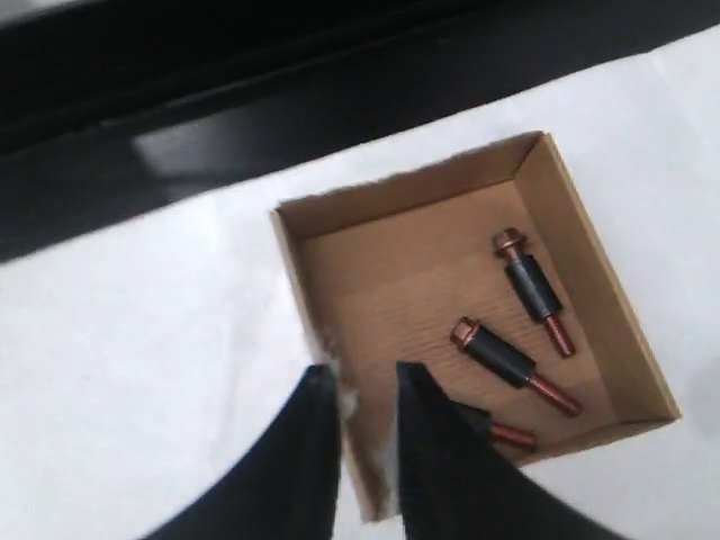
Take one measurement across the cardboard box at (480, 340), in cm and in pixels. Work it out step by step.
Physical size ~ 16.3 cm
Opposite edges: (424, 169), (521, 464)
Size in the image = sqrt((521 - 424)**2 + (464 - 169)**2) = 311 px
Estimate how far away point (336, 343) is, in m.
0.32
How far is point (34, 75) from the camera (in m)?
0.38
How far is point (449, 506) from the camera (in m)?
0.07
